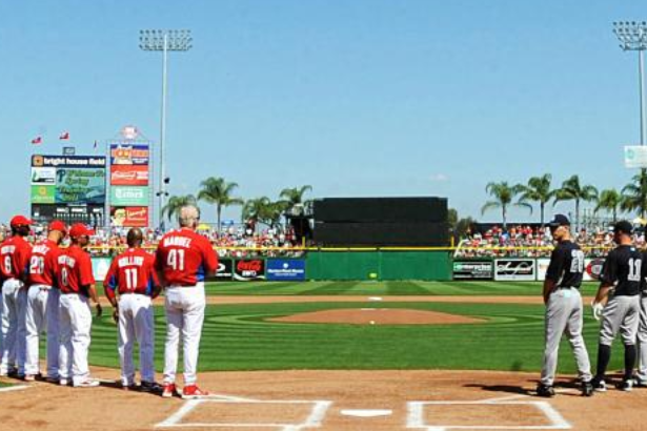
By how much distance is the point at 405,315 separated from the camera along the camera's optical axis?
2499 cm

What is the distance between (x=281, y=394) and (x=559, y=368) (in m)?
4.86

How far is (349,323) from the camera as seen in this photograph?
2323 cm

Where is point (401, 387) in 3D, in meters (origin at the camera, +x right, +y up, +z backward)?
(0.96, -2.12, -11.92)

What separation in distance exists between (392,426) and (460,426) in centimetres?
63

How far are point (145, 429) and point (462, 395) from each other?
3923 mm

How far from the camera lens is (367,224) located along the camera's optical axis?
54840 mm

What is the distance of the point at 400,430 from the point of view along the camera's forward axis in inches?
346

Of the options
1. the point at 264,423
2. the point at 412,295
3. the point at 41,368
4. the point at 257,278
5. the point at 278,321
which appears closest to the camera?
the point at 264,423

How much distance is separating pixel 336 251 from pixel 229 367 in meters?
40.0

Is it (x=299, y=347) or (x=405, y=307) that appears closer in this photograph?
(x=299, y=347)

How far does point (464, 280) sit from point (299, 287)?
1108 cm

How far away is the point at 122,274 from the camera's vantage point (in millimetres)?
11578

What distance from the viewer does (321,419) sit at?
938cm

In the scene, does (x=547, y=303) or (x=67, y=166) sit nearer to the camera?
(x=547, y=303)

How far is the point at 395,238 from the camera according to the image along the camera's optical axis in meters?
54.6

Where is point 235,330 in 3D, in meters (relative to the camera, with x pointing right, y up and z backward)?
(-1.97, -2.57, -21.64)

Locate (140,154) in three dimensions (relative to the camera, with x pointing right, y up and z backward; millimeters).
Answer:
(-11543, 3869, -61491)

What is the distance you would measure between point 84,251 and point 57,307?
2.54 ft

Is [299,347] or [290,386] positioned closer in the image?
[290,386]

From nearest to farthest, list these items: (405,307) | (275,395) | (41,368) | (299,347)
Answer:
(275,395) < (41,368) < (299,347) < (405,307)

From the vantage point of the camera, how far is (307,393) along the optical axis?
1128cm

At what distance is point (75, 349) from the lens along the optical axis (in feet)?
39.0
